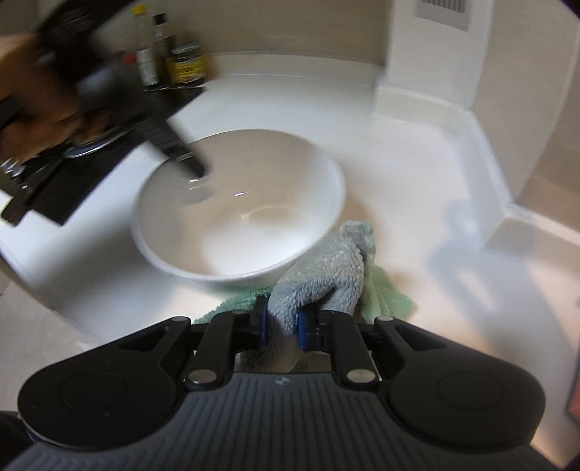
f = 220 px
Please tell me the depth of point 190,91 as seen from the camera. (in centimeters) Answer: 44.7 centimetres.
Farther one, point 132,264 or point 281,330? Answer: Point 132,264.
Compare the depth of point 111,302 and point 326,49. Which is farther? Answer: Point 326,49.
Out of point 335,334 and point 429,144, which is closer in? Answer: Point 335,334.
